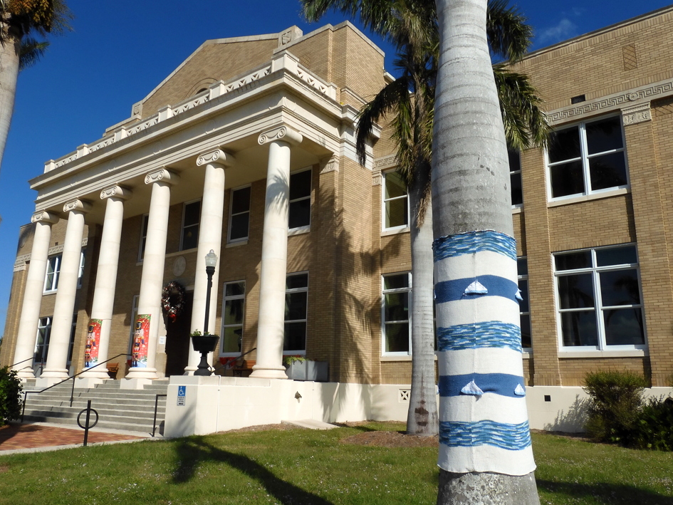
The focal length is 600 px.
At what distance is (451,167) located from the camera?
4.28 meters

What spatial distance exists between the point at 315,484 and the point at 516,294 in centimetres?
453

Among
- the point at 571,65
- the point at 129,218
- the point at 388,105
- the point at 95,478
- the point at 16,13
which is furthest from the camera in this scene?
the point at 129,218

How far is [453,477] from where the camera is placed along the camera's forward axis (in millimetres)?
3797

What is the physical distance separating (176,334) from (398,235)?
10288 millimetres

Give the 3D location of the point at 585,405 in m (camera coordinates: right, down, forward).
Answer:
(6.06, 3.72, 14.56)

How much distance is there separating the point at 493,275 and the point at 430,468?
17.9 ft

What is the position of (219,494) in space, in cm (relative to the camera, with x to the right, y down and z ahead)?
(-136, 283, 699)

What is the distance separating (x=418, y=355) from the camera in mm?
12521

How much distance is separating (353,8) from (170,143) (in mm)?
9071

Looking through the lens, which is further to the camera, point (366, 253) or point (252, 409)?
point (366, 253)

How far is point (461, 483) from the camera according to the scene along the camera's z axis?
3.75 m

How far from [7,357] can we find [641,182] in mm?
29566

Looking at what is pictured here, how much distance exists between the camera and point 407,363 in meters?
18.1

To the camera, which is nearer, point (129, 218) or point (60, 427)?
point (60, 427)

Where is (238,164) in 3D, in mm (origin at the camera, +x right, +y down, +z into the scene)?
(-3366, -3025, 20435)

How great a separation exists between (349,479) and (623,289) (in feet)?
33.6

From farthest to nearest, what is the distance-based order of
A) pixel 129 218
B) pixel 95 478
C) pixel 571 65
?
pixel 129 218 → pixel 571 65 → pixel 95 478

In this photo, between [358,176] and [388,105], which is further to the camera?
[358,176]

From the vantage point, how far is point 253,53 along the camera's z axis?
943 inches

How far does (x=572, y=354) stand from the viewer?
15.3m

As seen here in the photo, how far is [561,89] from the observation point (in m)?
17.1

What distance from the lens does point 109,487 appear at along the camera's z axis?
7448 millimetres
